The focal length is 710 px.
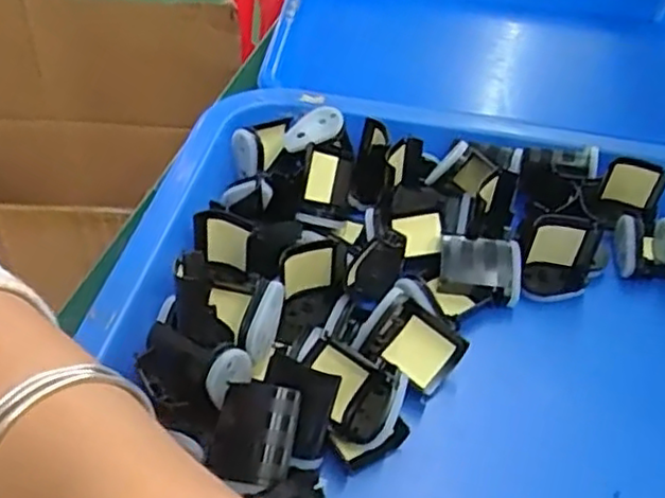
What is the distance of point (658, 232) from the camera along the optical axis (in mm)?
392

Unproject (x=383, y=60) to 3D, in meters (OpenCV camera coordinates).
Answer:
(0.047, -0.173, 0.658)

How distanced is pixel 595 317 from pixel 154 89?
75.8 centimetres

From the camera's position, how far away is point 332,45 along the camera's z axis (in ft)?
2.193

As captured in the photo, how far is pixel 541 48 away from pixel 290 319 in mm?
412

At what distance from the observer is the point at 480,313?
35.8 centimetres

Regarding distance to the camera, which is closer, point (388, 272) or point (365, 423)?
point (365, 423)

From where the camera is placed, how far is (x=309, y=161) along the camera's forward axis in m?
0.372

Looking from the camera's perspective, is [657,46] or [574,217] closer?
[574,217]

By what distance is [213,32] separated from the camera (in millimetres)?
941

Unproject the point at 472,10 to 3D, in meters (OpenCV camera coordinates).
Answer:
(0.122, -0.208, 0.620)

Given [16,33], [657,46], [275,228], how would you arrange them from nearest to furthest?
[275,228] < [657,46] < [16,33]

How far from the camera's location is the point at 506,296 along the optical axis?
355 millimetres

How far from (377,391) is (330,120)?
162 mm

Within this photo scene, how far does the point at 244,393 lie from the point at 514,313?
0.157 metres

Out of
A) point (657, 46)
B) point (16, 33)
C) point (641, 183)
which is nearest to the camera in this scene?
point (641, 183)

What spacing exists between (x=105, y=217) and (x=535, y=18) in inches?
16.07

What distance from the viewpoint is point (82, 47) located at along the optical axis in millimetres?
934

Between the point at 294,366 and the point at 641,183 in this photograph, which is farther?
the point at 641,183

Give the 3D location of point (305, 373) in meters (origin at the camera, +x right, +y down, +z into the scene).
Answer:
(-0.010, 0.048, 0.276)

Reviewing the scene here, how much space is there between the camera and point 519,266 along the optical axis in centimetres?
35.8

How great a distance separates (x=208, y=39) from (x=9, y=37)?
25.0cm

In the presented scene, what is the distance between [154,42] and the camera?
94.3cm
